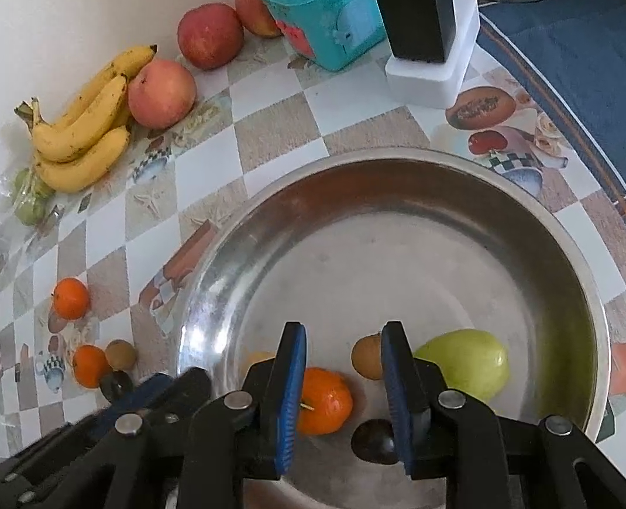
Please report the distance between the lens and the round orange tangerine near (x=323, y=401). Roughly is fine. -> Roughly 6 in.
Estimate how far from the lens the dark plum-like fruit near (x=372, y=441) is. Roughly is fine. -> Roughly 6 in.
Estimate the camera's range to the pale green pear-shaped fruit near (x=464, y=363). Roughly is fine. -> Roughly 5 in.
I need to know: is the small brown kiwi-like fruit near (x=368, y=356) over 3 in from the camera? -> Yes.
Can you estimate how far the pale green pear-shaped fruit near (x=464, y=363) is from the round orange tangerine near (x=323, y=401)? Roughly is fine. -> Roughly 3 in.
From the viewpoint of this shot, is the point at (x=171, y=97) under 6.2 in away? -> No.
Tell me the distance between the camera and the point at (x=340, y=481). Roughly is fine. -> Roughly 7 in.
